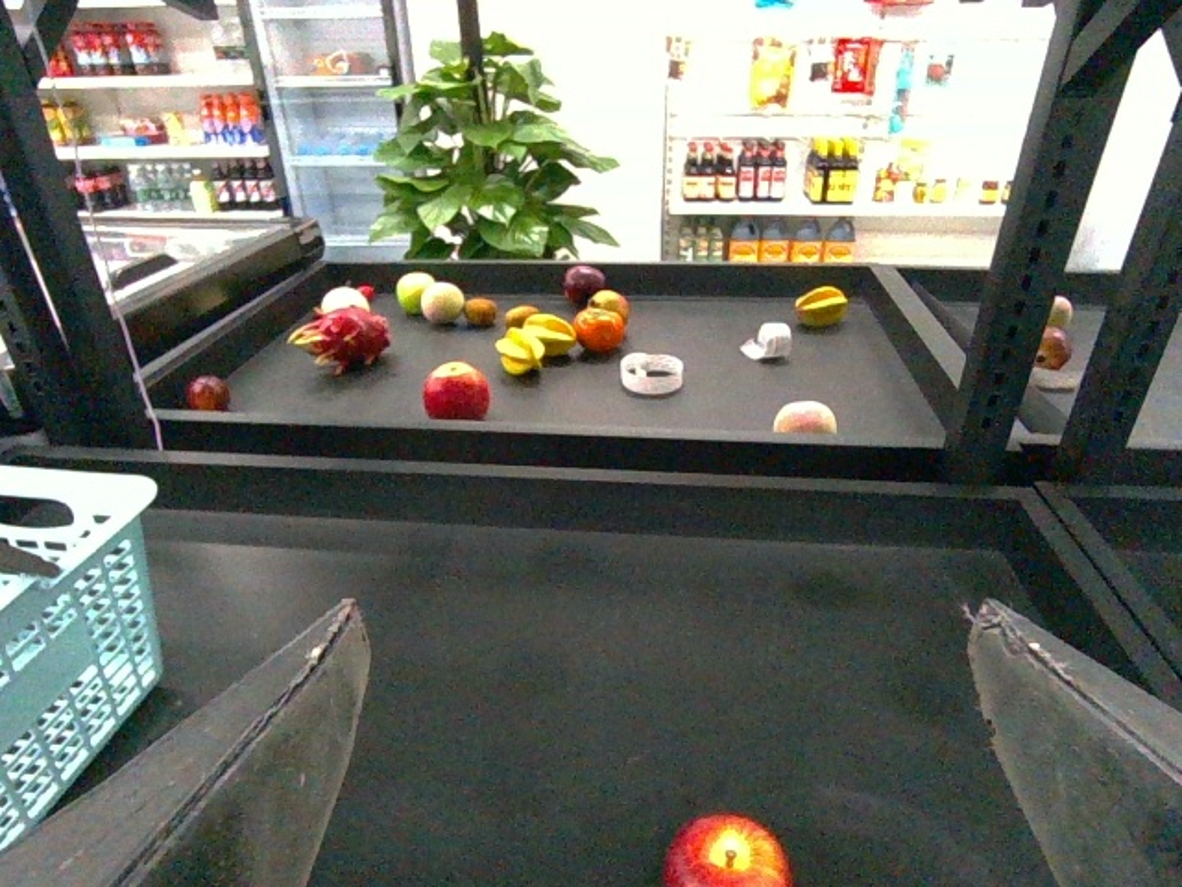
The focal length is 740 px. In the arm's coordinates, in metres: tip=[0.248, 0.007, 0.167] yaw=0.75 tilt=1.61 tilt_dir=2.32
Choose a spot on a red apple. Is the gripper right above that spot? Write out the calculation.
Red apple: at (724, 854)
Going straight down, the gripper lands: below the image
Offset right in the image ≈ 0.062 m
Offset up in the image ≈ 0.201 m
Image right, in the arm's axes = (cos(yaw), sin(yaw)) = (cos(0.75), sin(0.75)) = (0.732, 0.682)
Image up, in the arm's axes = (-sin(yaw), cos(yaw)) = (-0.682, 0.732)
Move = offset right × image right + offset up × image up = 0.062 × (0.732, 0.682) + 0.201 × (-0.682, 0.732) = (-0.092, 0.189) m
New position = tip + move = (0.248, 0.007) + (-0.092, 0.189) = (0.156, 0.196) m
Distance to move = √((-0.092)² + 0.189²) = 0.210 m
Lined up (within 0.02 m)? 0.210 ≥ 0.02, so no
